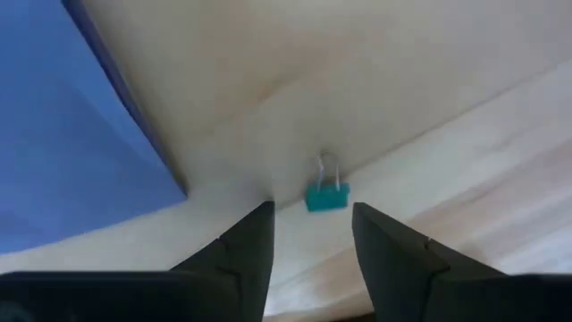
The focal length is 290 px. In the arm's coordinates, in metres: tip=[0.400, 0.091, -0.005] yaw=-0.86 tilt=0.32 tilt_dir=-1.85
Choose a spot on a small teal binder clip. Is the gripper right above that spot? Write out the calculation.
Small teal binder clip: pixel (326, 197)
Spot straight below the gripper: (314, 209)
Offset right in the picture ≈ 0.005 m
Offset up in the picture ≈ 0.006 m
Picture right, in the arm's axes = (cos(yaw), sin(yaw)) = (cos(-0.86), sin(-0.86)) = (0.652, -0.758)
Picture up, in the arm's axes = (-sin(yaw), cos(yaw)) = (0.758, 0.652)
Move = offset right × picture right + offset up × picture up = 0.005 × (0.652, -0.758) + 0.006 × (0.758, 0.652) = (0.008, 0.000) m
New position = tip + move = (0.400, 0.091) + (0.008, 0.000) = (0.408, 0.091) m
Distance to move = √(0.008² + 0.000²) = 0.008 m
Lined up (within 0.02 m)? 0.008 < 0.02, so yes
